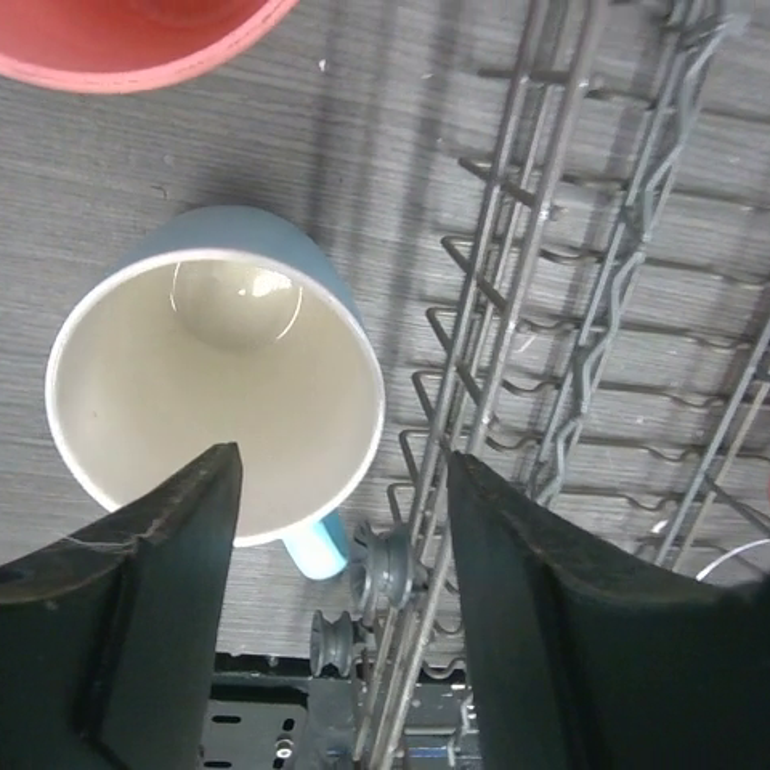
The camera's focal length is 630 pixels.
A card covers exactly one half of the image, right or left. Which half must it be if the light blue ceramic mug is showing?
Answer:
right
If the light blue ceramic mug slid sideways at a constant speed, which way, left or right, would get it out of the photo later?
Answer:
right
